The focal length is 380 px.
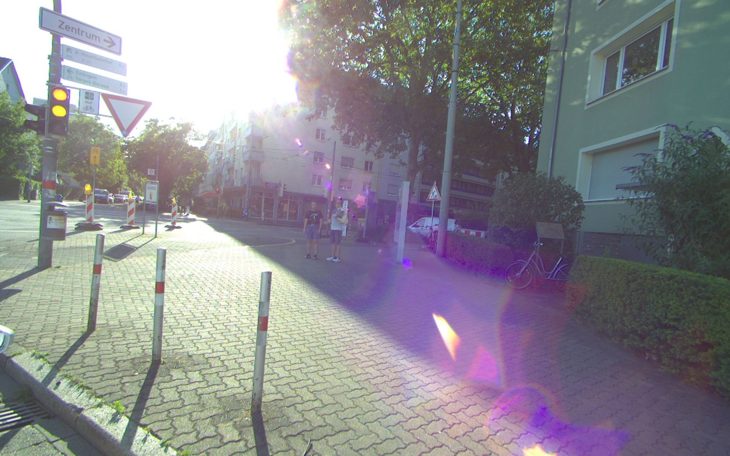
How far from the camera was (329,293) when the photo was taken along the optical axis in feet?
21.8

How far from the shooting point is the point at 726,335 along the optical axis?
3.36m

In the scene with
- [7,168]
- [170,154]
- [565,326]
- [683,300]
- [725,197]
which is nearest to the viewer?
[683,300]

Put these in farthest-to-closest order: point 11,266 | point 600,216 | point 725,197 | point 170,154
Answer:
point 170,154 → point 600,216 → point 11,266 → point 725,197

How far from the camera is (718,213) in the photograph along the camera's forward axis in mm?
4518

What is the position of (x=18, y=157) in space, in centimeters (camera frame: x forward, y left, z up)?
(3669, 3401, 762)

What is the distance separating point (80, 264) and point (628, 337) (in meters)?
9.30

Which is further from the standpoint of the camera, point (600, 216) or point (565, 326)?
point (600, 216)

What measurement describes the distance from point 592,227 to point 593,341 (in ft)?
22.9

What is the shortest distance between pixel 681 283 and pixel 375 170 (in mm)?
47228

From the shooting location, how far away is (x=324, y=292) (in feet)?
21.9

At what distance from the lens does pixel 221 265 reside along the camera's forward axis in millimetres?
8514

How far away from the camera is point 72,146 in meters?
65.0

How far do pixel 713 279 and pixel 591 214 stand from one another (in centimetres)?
786

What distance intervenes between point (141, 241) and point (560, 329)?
37.0ft

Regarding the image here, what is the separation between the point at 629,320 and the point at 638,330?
0.16m

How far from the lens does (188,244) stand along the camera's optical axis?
11693 mm

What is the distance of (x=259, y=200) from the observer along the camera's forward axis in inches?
1841

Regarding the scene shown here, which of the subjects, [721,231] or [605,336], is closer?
[721,231]

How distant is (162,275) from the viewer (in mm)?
6882

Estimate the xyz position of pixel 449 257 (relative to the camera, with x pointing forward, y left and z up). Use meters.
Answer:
(13.56, -3.00, -0.68)

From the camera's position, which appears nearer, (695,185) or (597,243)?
(695,185)

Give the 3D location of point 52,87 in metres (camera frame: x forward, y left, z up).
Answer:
(6.43, 5.39, 2.49)
